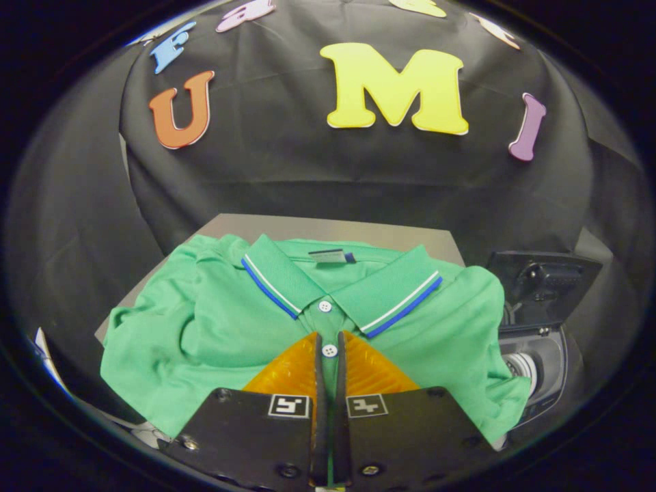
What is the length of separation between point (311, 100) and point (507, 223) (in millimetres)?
768

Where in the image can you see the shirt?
[217, 329]

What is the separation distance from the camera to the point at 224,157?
21.77 inches

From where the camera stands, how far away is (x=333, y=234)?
0.285m

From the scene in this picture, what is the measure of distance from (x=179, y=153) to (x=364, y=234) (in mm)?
692

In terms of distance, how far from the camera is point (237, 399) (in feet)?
0.188

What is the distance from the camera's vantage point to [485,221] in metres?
0.602

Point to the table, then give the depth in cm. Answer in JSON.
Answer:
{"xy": [328, 228], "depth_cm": 29.9}

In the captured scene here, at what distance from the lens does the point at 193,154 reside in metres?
0.544

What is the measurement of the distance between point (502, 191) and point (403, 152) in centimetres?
37.4

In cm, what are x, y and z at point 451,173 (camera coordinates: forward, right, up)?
(51.3, 34.3, 23.5)

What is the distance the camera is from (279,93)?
0.413m

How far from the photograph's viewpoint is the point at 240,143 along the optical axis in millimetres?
520

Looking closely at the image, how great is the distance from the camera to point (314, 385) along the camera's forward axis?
0.081 metres

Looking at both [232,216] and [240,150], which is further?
[240,150]

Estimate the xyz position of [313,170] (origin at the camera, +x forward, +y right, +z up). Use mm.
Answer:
(564, -39, 234)

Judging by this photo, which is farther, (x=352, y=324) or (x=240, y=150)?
(x=240, y=150)

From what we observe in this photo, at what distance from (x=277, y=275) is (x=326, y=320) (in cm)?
5.9

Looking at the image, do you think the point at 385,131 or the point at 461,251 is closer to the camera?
the point at 385,131
